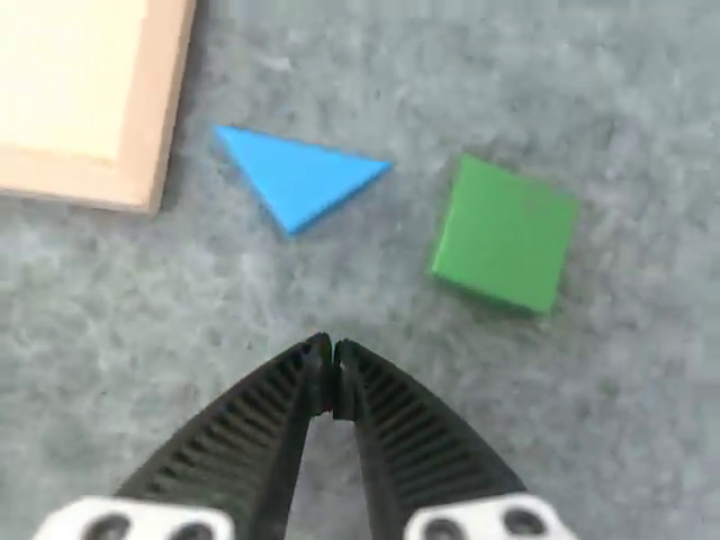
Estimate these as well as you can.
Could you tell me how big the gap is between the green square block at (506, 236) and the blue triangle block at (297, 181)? Approximately 1.8cm
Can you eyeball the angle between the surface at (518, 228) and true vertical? Approximately 90 degrees
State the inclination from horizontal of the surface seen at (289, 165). Approximately 1 degree
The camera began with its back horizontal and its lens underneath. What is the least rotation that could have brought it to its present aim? Approximately 11 degrees
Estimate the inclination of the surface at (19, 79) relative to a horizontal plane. Approximately 1 degree
